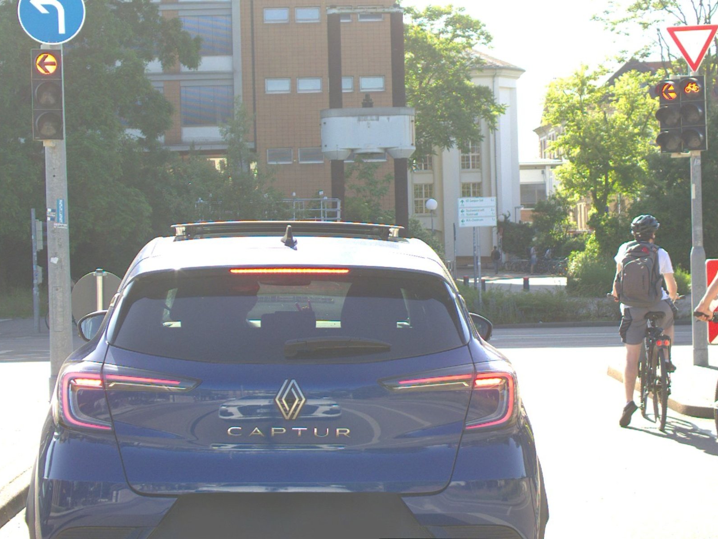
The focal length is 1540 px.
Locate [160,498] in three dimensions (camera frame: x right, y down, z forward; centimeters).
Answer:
(-63, 72, 484)

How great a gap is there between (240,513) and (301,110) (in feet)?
247

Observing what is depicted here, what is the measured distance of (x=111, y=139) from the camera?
53.0 metres

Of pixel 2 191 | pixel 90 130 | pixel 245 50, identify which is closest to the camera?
pixel 2 191

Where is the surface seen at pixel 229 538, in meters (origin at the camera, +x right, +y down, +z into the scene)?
(-0.40, 0.83, 4.79)

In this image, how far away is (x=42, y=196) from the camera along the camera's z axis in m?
52.5

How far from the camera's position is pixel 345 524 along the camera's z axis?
4.90 meters

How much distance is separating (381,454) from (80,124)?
49.6 metres

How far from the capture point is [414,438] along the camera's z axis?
193 inches

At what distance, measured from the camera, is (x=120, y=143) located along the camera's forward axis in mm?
53337

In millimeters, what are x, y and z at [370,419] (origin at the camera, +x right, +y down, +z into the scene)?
(37, 472, 4875)

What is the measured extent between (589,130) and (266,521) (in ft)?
238

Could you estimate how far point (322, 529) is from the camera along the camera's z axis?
4900mm

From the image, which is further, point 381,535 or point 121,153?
point 121,153

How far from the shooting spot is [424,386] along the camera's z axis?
492 centimetres

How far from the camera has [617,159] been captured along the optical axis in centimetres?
7656

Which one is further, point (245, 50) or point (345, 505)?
point (245, 50)

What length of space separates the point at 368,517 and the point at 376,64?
75554 millimetres

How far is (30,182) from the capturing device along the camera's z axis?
168 feet

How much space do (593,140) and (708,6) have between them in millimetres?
9450

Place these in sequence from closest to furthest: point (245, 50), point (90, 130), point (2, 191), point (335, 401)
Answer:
point (335, 401), point (2, 191), point (90, 130), point (245, 50)

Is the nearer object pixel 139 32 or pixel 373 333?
pixel 373 333

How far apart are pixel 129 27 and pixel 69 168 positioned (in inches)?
243
